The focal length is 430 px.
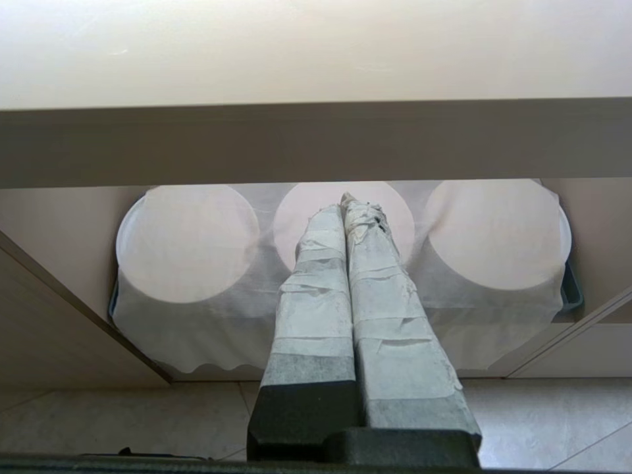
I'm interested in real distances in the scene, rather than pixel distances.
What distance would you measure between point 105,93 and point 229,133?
0.296ft

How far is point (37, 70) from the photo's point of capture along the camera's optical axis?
30.8 cm

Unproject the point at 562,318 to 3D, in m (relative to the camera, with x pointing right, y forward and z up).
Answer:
(0.421, 0.720, -0.140)

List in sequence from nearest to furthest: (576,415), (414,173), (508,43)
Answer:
(508,43) < (414,173) < (576,415)

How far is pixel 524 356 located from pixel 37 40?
3.102ft

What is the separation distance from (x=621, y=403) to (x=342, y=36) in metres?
1.173

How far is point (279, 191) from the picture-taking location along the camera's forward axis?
76.0 centimetres

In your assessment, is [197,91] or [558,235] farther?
[558,235]

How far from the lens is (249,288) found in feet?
2.269

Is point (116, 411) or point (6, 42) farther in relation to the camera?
point (116, 411)

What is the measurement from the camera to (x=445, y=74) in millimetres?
304

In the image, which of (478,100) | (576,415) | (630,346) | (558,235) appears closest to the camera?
(478,100)

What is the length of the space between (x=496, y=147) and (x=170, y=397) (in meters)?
0.990

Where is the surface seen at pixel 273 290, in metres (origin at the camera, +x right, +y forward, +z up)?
(-0.071, 0.698, -0.089)

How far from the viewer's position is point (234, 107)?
0.291 m

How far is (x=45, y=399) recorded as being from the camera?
1042 millimetres

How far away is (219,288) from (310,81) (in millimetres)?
453

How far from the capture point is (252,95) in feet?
0.960

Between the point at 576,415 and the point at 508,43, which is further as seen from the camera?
the point at 576,415

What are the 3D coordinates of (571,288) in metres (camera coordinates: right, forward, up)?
(0.430, 0.711, -0.087)

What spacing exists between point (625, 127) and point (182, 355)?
74.8cm

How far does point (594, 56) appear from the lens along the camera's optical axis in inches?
12.26

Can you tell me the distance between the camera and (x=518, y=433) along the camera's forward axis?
3.257 feet
